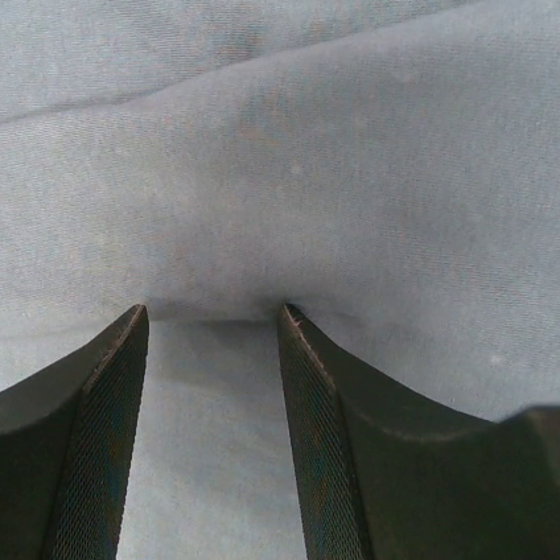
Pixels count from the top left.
The side offset from the fingertips to the fabric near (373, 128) works out to 4.2 cm right.
Along where the gripper points, the separation between its tips and the fabric is 3.0 cm.
